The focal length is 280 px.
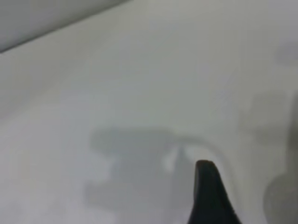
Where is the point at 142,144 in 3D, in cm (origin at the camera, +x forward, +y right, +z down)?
(35.3, -1.2, 3.7)

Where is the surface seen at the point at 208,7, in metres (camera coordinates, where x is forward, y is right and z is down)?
(0.381, 0.074, -0.143)

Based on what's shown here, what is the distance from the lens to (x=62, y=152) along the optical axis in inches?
13.95

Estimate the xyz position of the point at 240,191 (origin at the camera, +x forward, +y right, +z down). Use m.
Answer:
(0.342, 0.105, 0.091)

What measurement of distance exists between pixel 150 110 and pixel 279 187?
0.589 ft

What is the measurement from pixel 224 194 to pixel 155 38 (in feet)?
1.004

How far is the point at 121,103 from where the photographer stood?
1.188 feet

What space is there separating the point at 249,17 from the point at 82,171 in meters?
0.291

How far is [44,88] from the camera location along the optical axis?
1.208 ft

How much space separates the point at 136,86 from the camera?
36.5 cm

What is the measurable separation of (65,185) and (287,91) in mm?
297

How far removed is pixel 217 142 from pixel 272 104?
3.25 inches

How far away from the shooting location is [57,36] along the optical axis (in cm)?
38.0

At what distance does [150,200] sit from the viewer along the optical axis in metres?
0.343

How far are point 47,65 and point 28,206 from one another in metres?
0.176

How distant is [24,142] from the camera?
35.7cm

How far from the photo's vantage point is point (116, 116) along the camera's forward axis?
0.360 meters

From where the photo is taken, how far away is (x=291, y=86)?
0.360 metres
